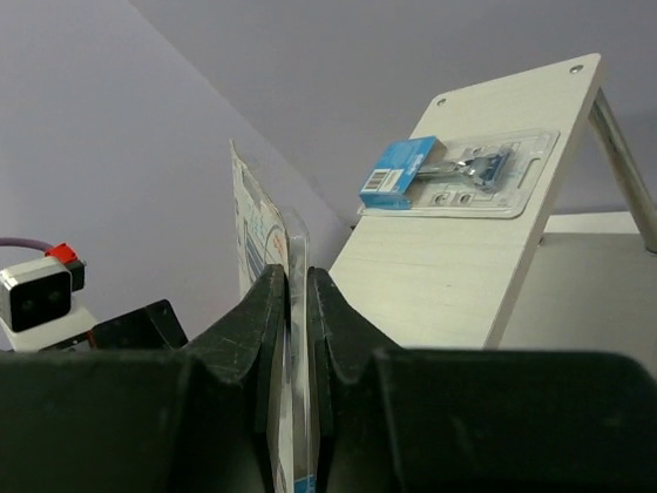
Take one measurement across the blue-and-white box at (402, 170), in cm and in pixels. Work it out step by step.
Real span: about 9.0 cm
Edges: (379, 208), (423, 138)
Span in the image = sqrt((423 - 379)^2 + (208 - 138)^2) = 83 px
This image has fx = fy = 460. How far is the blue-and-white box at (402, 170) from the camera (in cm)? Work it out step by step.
Distance from the camera = focal length * real span / span in the image = 460 * 9.0 / 83 = 49.9 cm
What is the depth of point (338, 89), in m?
0.81
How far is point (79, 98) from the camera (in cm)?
82.8
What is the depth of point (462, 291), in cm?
35.4
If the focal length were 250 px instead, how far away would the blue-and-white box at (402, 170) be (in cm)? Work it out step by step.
Distance from the camera = focal length * real span / span in the image = 250 * 9.0 / 83 = 27.1 cm
